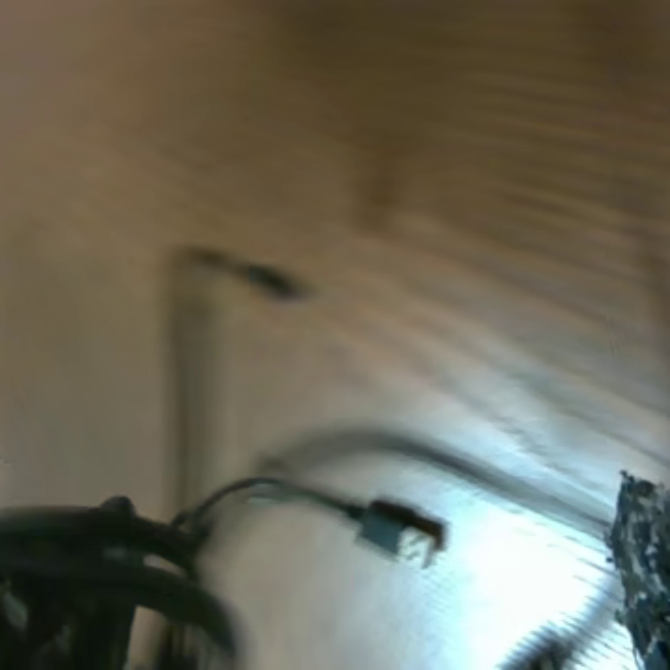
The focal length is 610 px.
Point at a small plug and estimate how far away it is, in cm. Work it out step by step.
Location: (399, 531)
Endpoints: (363, 513), (438, 551)
Apparent size = √((438 − 363)² + (551 − 513)²) = 84 px
True size ≈ 3.5 cm
Depth = focal length × true size / apparent size = 610 × 3.5 / 84 = 25.4 cm
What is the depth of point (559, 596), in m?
0.21
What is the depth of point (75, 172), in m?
0.35
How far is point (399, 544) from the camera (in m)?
0.25
